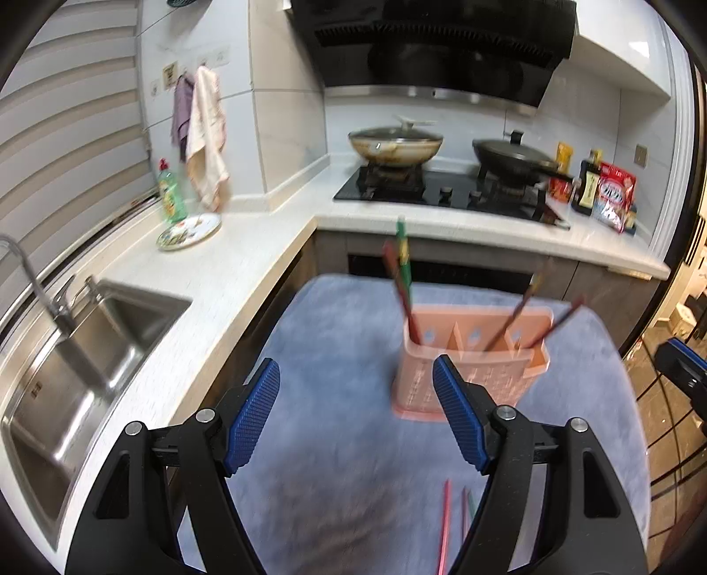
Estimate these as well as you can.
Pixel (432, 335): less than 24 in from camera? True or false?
true
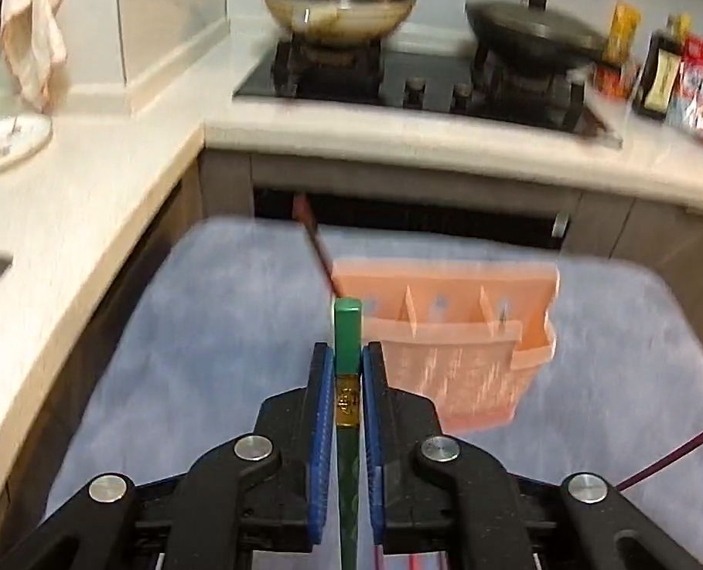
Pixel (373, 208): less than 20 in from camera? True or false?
false
